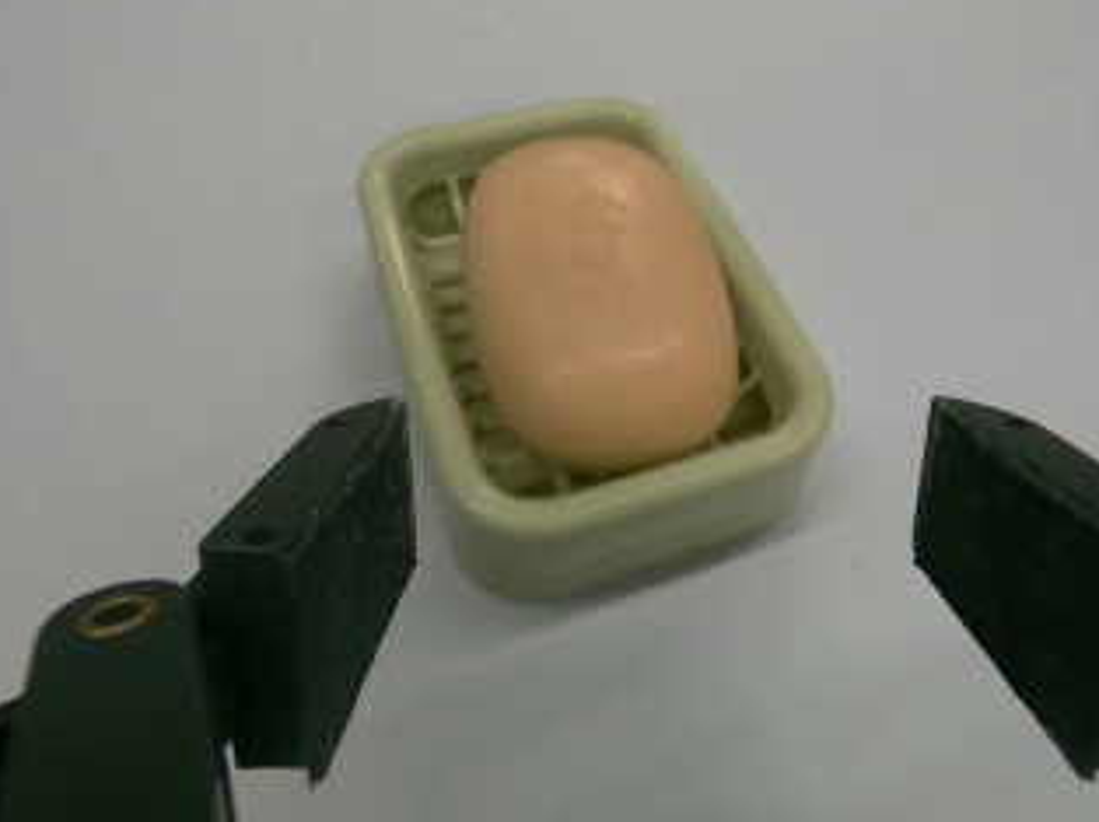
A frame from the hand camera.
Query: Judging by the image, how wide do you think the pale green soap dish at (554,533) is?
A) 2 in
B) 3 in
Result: B)
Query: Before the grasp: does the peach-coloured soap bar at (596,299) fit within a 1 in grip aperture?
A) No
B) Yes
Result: A)
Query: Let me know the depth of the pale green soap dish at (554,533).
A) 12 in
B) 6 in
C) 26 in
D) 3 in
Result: B)
